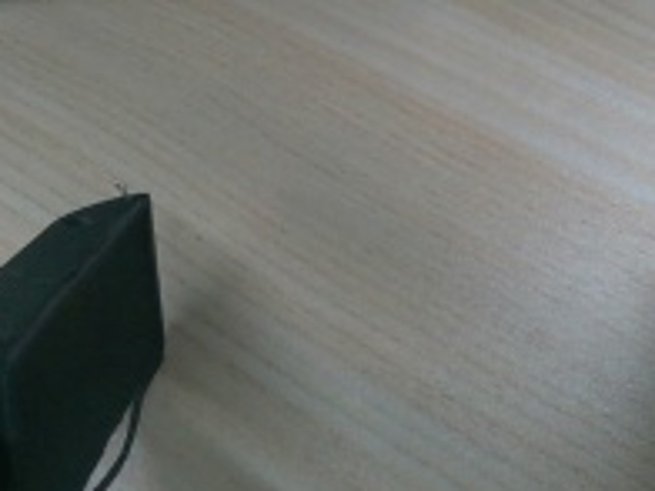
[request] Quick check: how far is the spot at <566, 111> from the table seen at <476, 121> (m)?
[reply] about 0.015 m
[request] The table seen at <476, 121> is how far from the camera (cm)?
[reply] about 11.8 cm
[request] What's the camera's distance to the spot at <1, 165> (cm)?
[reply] about 12.1 cm
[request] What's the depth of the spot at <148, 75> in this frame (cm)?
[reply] about 12.7 cm
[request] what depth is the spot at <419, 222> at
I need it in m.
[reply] about 0.112 m
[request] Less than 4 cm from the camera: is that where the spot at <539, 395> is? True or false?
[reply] false
